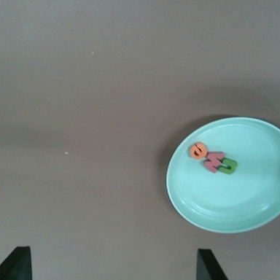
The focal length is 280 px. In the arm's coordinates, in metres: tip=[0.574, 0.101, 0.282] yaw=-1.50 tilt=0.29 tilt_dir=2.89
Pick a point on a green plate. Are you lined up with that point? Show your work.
Green plate: at (250, 195)
Where the gripper would land: (143, 119)
Offset right in the picture ≈ 0.174 m
Offset up in the picture ≈ -0.124 m
Picture right, in the arm's axes = (cos(yaw), sin(yaw)) = (cos(-1.50), sin(-1.50)) = (0.071, -0.997)
Picture up, in the arm's axes = (-sin(yaw), cos(yaw)) = (0.997, 0.071)
Move = offset right × picture right + offset up × picture up = 0.174 × (0.071, -0.997) + (-0.124) × (0.997, 0.071) = (-0.111, -0.182) m
Target = tip + move = (0.574, 0.101) + (-0.111, -0.182) = (0.463, -0.081) m
Length of the move = √((-0.111)² + (-0.182)²) = 0.213 m
Lined up (within 0.02 m)? 0.213 ≥ 0.02, so no
